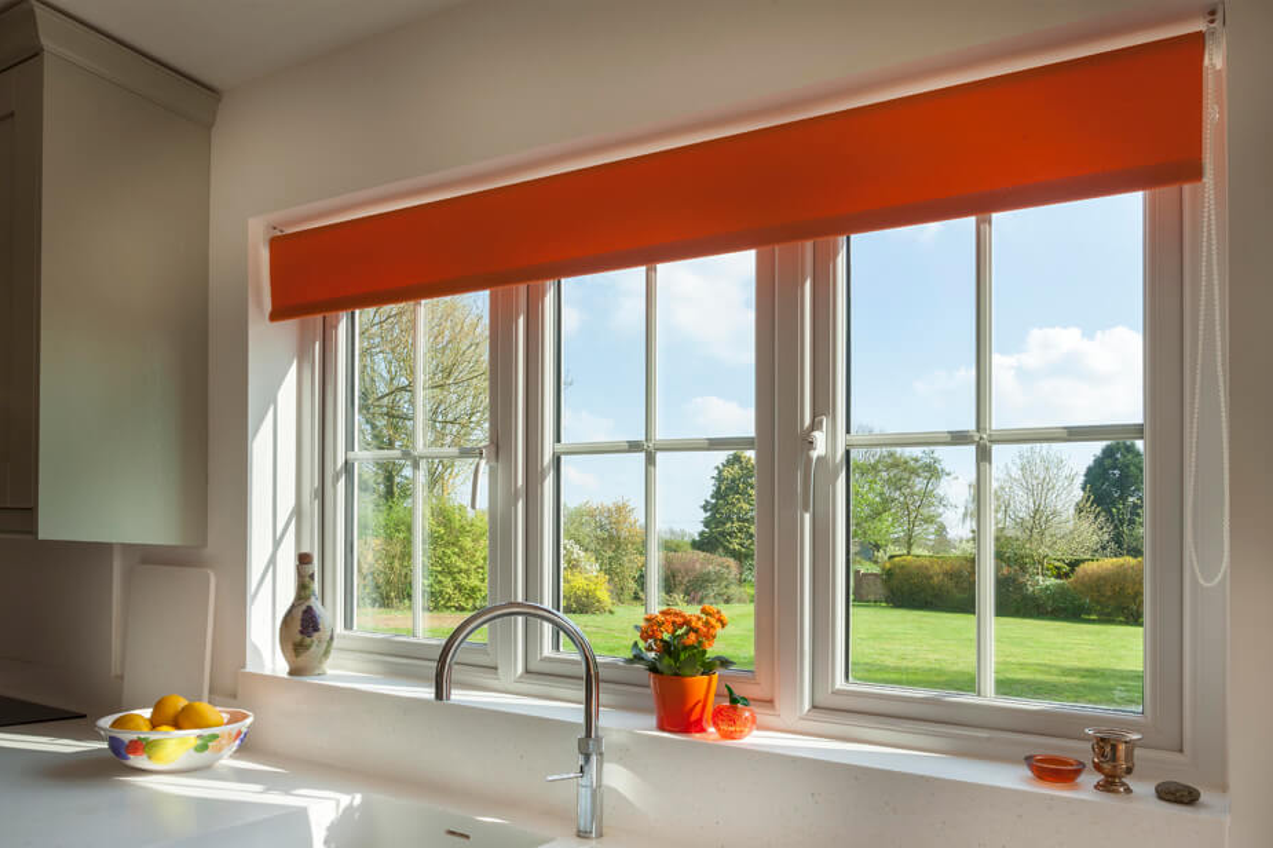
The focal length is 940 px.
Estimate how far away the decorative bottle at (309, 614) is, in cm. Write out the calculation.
Edge pixels: (306, 552), (305, 677)
Real span ≈ 29.8 cm
Span in pixels = √((306 - 305)² + (677 - 552)²) = 125 px
Distance from the camera = focal length × real span / span in pixels = 940 × 29.8 / 125 = 224.1 cm
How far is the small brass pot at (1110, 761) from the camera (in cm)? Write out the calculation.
Edge pixels: (1113, 728), (1113, 793)
Real span ≈ 9.2 cm
Span in pixels = 793 - 728 = 65 px
Distance from the camera = focal length × real span / span in pixels = 940 × 9.2 / 65 = 133.0 cm
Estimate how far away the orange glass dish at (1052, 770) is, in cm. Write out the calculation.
Edge pixels: (1025, 762), (1085, 770)
Real span ≈ 8.8 cm
Span in pixels = √((1085 - 1025)² + (770 - 762)²) = 61 px
Distance from the camera = focal length × real span / span in pixels = 940 × 8.8 / 61 = 135.6 cm
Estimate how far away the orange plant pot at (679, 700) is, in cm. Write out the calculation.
Edge pixels: (650, 683), (718, 683)
Real span ≈ 12.1 cm
Span in pixels = 718 - 650 = 68 px
Distance from the camera = focal length × real span / span in pixels = 940 × 12.1 / 68 = 167.3 cm
